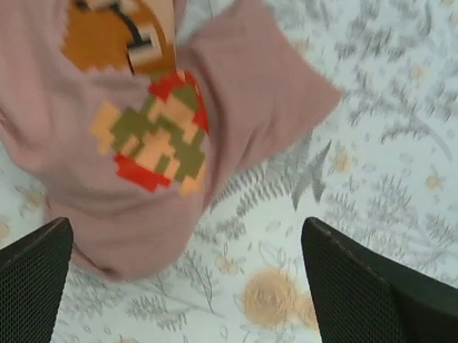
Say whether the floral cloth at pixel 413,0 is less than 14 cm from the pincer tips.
nope
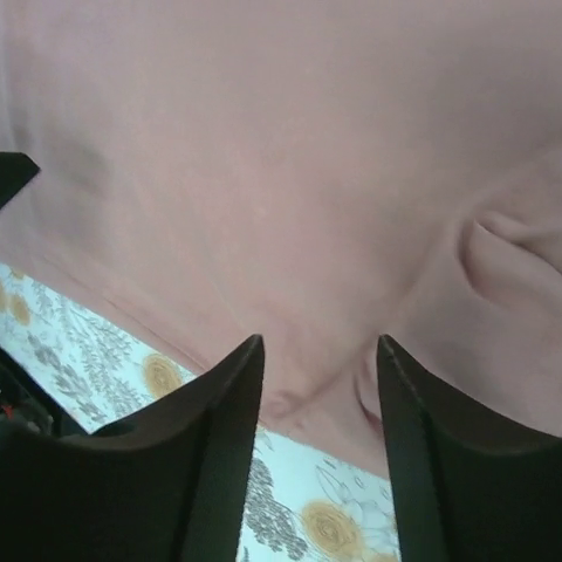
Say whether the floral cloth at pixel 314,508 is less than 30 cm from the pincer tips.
yep
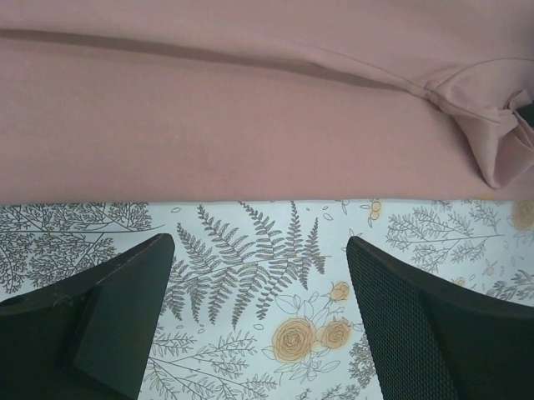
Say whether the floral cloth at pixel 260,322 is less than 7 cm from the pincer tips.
nope
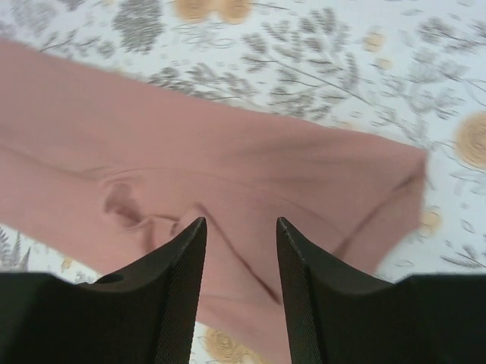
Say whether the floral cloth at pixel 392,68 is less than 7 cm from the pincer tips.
nope
